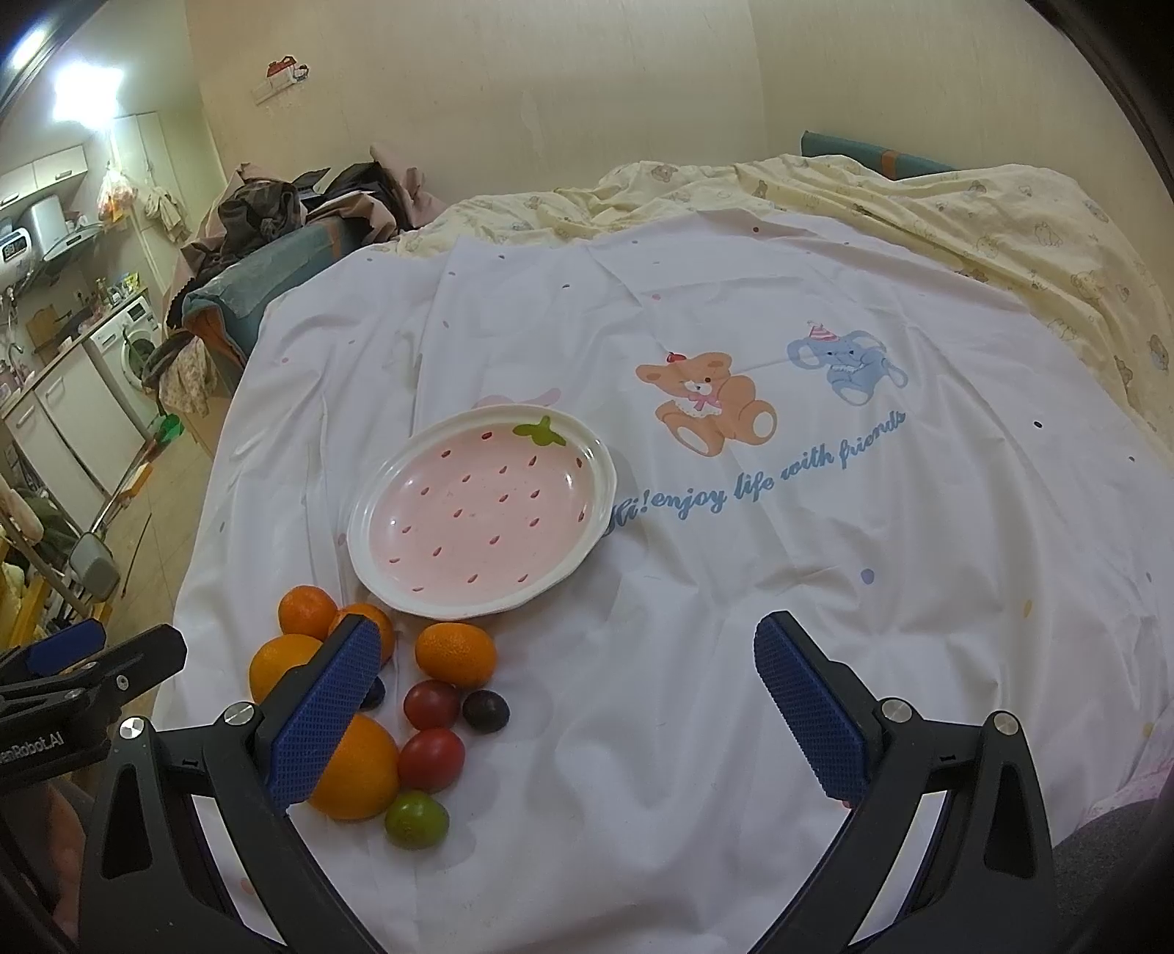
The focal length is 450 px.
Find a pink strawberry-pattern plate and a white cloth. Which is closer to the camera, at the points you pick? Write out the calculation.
Pink strawberry-pattern plate: pixel (495, 501), depth ≈ 34.2 cm
White cloth: pixel (625, 816), depth ≈ 16.3 cm
Depths: 16.3 < 34.2
Closer to the camera: white cloth
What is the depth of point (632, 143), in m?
1.237
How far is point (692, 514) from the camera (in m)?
0.290
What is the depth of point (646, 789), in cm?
17.2
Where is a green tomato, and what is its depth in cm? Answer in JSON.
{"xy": [417, 820], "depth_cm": 16.5}
